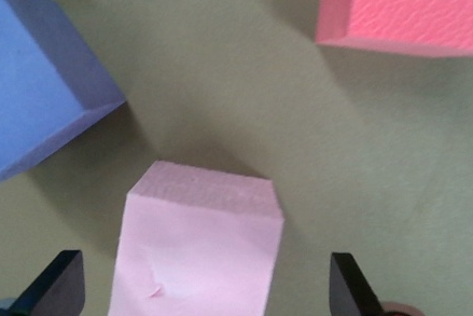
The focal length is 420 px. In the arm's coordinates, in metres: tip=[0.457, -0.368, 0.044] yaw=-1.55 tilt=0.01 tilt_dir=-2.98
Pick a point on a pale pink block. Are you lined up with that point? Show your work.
Pale pink block: at (202, 231)
Spot straight below the gripper: (206, 275)
Error right in the image ≈ -0.001 m
Error up in the image ≈ 0.020 m
Image right, in the arm's axes = (cos(yaw), sin(yaw)) = (cos(-1.55), sin(-1.55)) = (0.021, -1.000)
Image up, in the arm's axes = (-sin(yaw), cos(yaw)) = (1.000, 0.021)
Move = error right * image right + error up * image up = -0.001 * (0.021, -1.000) + 0.020 * (1.000, 0.021) = (0.020, 0.001) m
Goal = tip + move = (0.457, -0.368) + (0.020, 0.001) = (0.477, -0.367) m
Length of the move = sqrt(0.020^2 + 0.001^2) = 0.02002 m
Lined up (within 0.02 m)? 0.02002 >= 0.02, so no
